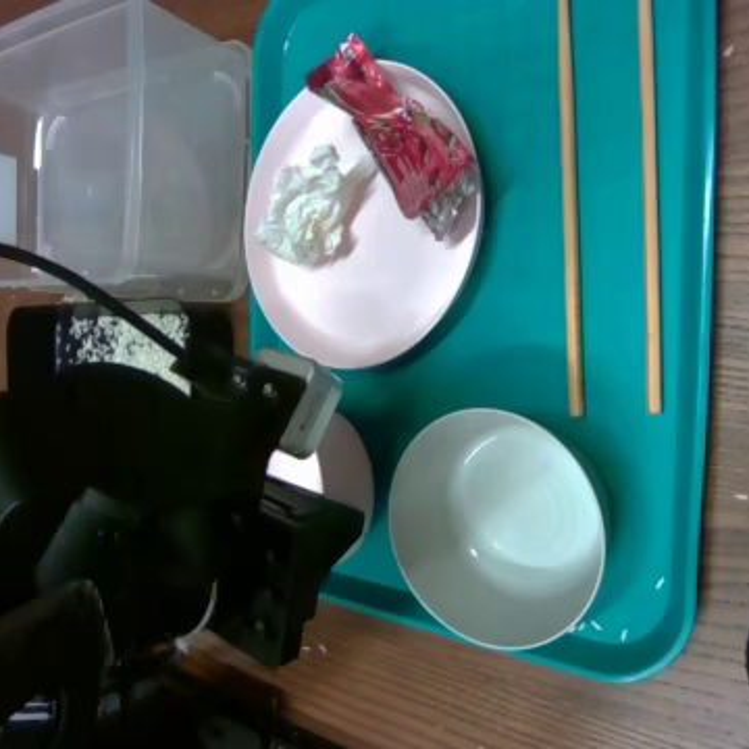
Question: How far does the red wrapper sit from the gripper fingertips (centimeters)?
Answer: 32.5 cm

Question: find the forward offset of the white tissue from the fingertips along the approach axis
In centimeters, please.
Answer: 37.4 cm

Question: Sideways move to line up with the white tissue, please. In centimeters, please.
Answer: 7.1 cm left

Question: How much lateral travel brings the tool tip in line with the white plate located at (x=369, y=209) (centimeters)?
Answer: 3.7 cm left

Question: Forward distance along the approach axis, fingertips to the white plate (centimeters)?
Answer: 35.5 cm

